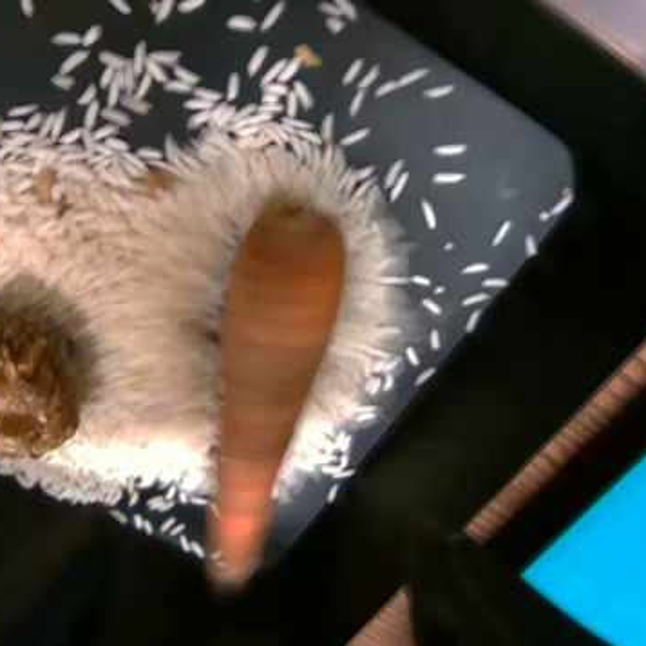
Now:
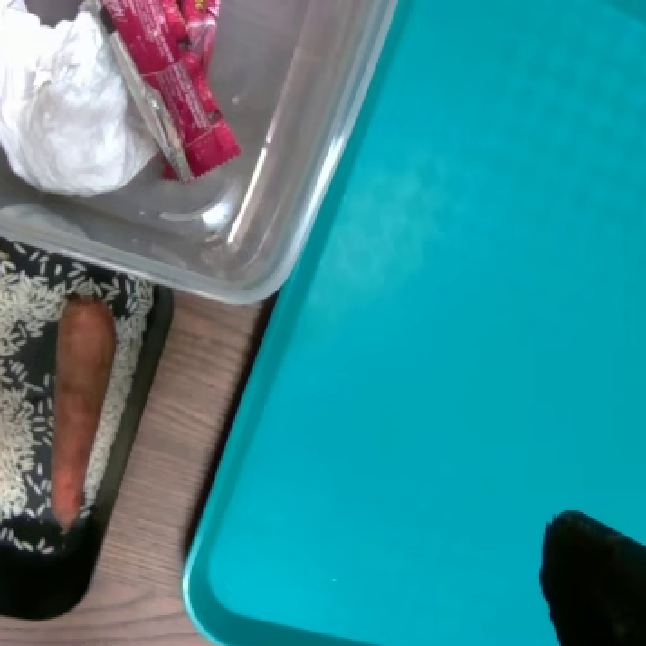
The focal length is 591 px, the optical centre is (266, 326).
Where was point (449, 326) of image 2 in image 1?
out of view
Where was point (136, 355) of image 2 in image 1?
[485, 316]
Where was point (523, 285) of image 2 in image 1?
out of view
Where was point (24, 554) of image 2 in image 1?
[191, 559]
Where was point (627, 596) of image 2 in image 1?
on the gripper
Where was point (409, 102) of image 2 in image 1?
out of view
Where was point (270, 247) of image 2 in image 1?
out of view
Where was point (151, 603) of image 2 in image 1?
out of view
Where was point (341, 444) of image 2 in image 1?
out of view
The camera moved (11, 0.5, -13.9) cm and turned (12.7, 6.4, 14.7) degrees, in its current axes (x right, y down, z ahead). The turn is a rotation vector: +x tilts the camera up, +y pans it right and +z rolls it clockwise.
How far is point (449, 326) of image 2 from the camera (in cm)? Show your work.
Same point in image 1: out of view, so can't triangulate
Depth by eye ~ 32.8 cm
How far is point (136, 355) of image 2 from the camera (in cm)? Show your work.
Same point in image 1: (485, 316)
Lens distortion: small
With the camera's turn undone = (485, 316) rotated by (-12.7, -6.4, -14.7) degrees = (422, 399)
Disparity in x = 422 - 136 = 286 px
Pixels from centre = 422 - 266 = 156 px
Depth = (focal length * move right - pixels from centre * move ahead) / disparity = (591 * 11 - 156 * (-13.9)) / 286 = (6501 - (-2168.4)) / 286 = 8669.4 / 286 = 30.3 cm
